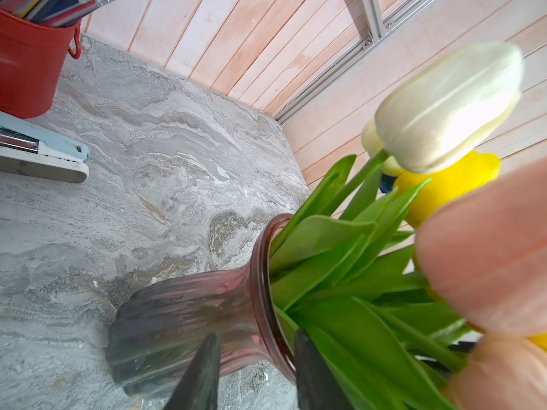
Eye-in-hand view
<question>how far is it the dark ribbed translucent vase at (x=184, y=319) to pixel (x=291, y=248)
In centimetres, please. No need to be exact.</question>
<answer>Roughly 11 centimetres in a straight line.</answer>
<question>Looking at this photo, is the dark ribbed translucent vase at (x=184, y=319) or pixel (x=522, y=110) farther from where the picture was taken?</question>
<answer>Pixel (x=522, y=110) sits farther back.</answer>
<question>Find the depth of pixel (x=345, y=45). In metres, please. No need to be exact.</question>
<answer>It's about 0.69 metres away.</answer>
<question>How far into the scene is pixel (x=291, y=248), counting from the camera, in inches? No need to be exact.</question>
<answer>About 5 inches.</answer>
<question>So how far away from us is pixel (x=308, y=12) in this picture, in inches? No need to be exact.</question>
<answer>Maybe 21 inches.</answer>
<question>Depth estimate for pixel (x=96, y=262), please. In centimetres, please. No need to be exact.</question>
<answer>23 centimetres or so.</answer>
